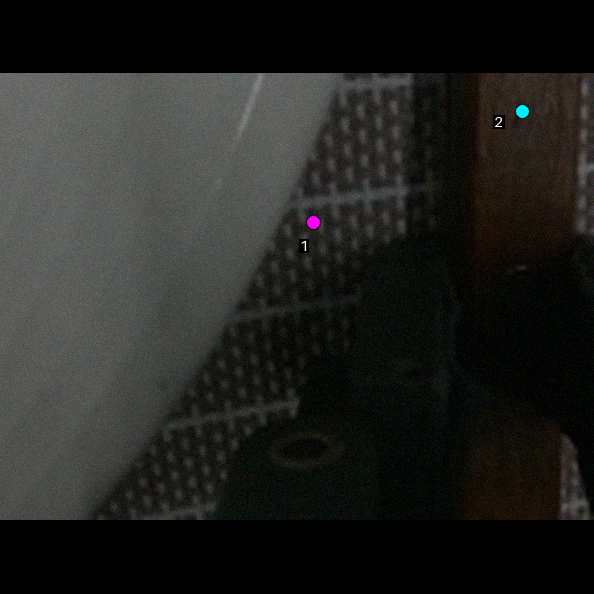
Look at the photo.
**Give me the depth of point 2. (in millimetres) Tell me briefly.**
About 78 millimetres.

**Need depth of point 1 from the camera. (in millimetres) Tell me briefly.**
Estimated at 102 millimetres.

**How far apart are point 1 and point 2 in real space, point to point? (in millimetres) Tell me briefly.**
Around 31 millimetres.

